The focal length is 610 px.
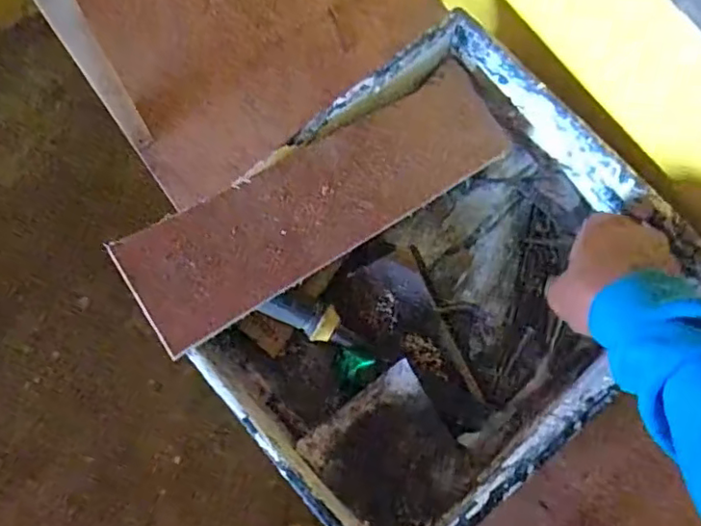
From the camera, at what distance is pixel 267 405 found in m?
0.44

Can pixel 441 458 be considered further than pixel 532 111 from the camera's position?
No

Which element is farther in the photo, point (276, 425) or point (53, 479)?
point (53, 479)

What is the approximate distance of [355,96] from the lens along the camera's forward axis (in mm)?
461

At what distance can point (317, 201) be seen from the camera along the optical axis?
0.44 m

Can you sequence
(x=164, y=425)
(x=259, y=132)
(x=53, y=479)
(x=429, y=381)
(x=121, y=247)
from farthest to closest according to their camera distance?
1. (x=164, y=425)
2. (x=53, y=479)
3. (x=259, y=132)
4. (x=429, y=381)
5. (x=121, y=247)

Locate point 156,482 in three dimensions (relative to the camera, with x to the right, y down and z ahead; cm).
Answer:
(-37.6, 42.4, 116.5)

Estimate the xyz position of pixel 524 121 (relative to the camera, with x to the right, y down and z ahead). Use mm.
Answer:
(139, -113, 493)

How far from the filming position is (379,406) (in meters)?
0.44

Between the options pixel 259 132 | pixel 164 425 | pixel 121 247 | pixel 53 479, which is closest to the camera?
pixel 121 247

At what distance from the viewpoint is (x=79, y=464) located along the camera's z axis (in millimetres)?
1117

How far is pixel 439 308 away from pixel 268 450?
0.532ft

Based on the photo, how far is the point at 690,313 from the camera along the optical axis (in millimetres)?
324

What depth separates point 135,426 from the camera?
117.2 centimetres

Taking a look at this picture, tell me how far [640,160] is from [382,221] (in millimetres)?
196

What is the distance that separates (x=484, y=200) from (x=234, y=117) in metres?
0.23

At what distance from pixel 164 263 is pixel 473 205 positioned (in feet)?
0.79

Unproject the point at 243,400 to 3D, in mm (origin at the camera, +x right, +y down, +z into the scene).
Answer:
(-75, 95, 421)

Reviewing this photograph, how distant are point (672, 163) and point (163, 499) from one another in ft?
3.50

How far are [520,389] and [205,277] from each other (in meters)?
0.25

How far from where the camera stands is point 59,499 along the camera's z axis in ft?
3.56

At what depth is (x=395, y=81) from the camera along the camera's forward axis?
1.539ft

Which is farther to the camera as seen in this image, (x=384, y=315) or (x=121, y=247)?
(x=384, y=315)
